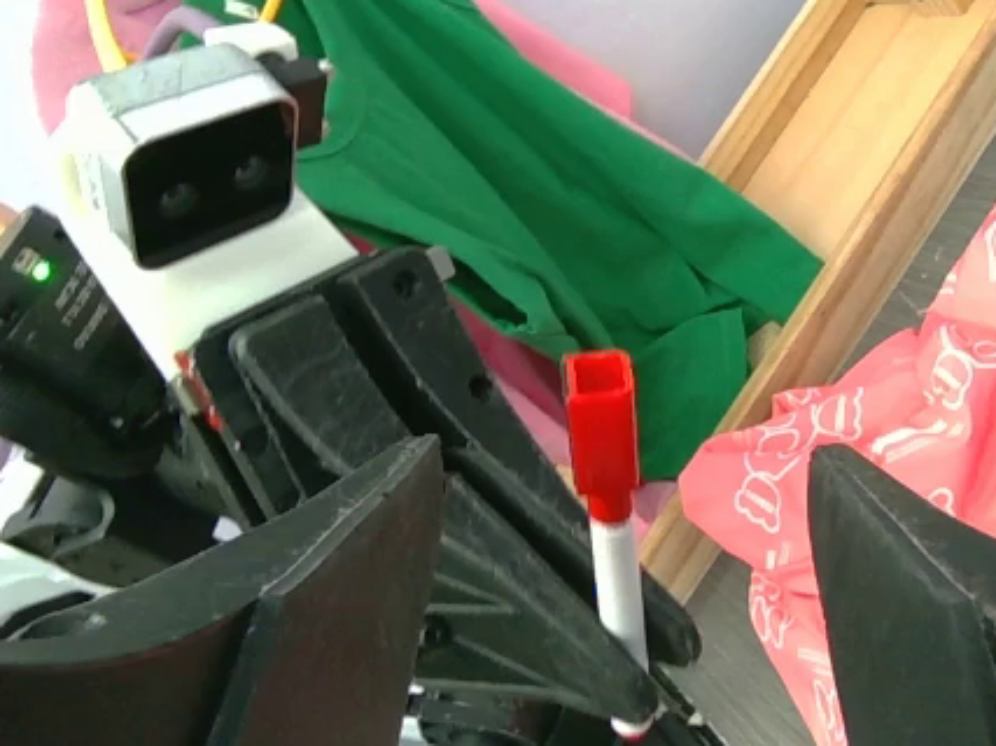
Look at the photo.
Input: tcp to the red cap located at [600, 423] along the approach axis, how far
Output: 1.0 centimeters
